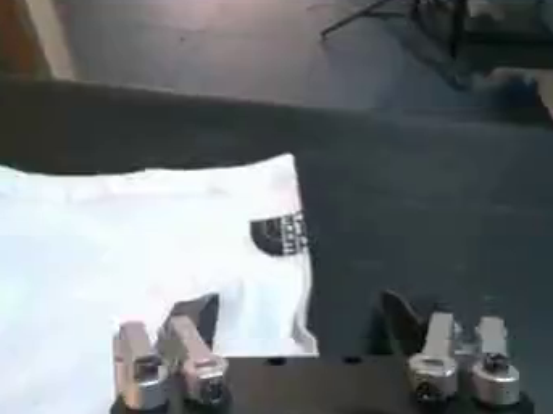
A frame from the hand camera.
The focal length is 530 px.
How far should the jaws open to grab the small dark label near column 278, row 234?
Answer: 1.0 inches
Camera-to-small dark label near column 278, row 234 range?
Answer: 10.1 inches
